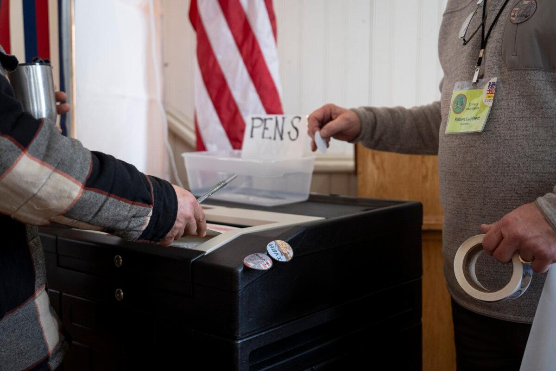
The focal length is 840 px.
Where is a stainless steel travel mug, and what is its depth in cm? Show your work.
Location: (35, 88)
Endpoints: (26, 63), (49, 119)
Size in pixels = √((49 − 26)² + (119 − 63)²) = 61 px
Physical size ≈ 11.2 cm
Distance = focal length × physical size ÷ size in pixels = 840 × 11.2 ÷ 61 = 154.2 cm
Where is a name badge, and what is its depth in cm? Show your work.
Location: (470, 106)
Endpoints: (454, 133), (494, 77)
Size in pixels = √((494 − 454)² + (133 − 77)²) = 69 px
Physical size ≈ 12.4 cm
Distance = focal length × physical size ÷ size in pixels = 840 × 12.4 ÷ 69 = 151.0 cm
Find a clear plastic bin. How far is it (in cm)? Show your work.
Location: (249, 177)
Endpoints: (186, 170), (309, 183)
Size in pixels = √((309 − 186)² + (183 − 170)²) = 124 px
Physical size ≈ 28.1 cm
Distance = focal length × physical size ÷ size in pixels = 840 × 28.1 ÷ 124 = 190.4 cm
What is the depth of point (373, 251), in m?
1.576
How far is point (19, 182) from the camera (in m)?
1.172
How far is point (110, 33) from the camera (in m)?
2.091
